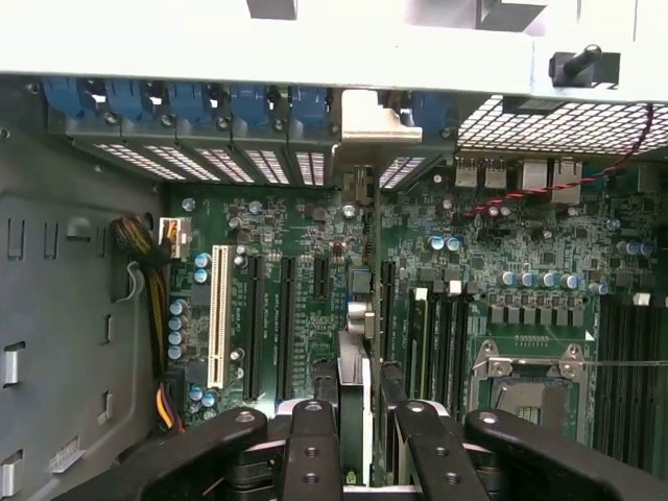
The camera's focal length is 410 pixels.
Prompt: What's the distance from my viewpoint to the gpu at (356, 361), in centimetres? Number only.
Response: 14.3

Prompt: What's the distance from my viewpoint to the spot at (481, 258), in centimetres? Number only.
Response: 26.1

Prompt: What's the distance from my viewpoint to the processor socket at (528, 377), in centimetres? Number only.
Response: 26.1

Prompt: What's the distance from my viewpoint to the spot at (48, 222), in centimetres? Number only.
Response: 15.5

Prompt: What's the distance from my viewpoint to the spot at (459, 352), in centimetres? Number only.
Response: 25.9

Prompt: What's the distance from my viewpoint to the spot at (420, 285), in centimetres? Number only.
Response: 26.1

